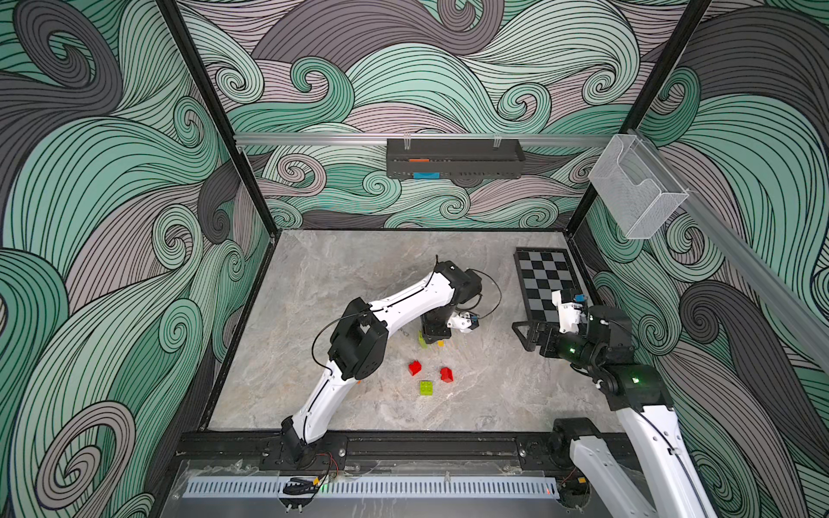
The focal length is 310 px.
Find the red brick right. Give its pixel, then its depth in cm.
(447, 375), 84.2 cm
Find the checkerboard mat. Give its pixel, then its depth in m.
(542, 272), 1.060 m
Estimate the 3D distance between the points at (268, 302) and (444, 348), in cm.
58.3
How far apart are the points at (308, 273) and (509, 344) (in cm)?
70.0
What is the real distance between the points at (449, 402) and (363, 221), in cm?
72.1
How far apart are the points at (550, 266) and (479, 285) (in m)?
0.45
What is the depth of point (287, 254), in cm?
116.3
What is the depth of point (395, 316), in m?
0.56
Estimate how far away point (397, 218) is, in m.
1.24
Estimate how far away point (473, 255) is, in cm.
116.3
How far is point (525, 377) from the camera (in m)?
0.87
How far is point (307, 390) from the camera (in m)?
0.85
